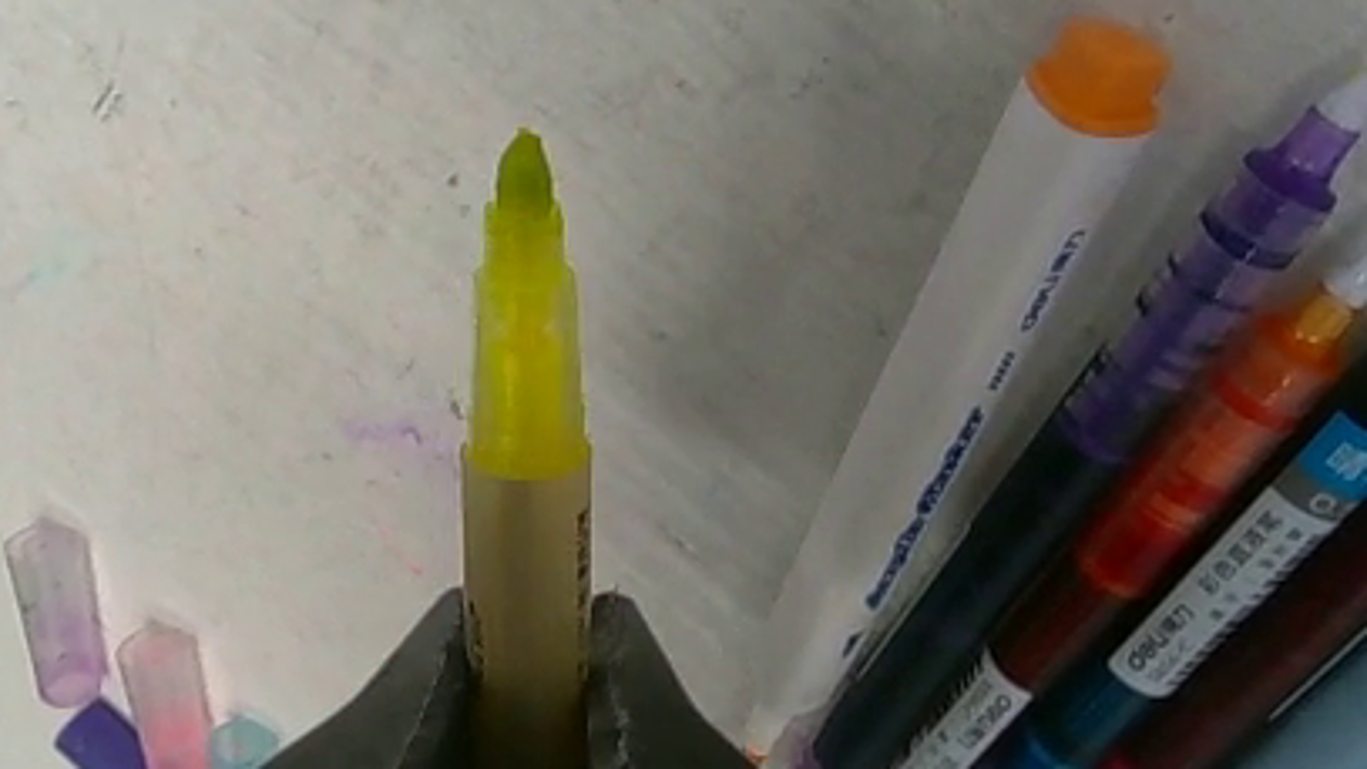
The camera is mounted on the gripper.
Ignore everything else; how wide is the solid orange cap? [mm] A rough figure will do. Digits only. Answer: 11
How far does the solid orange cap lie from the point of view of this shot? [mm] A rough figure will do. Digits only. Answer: 119
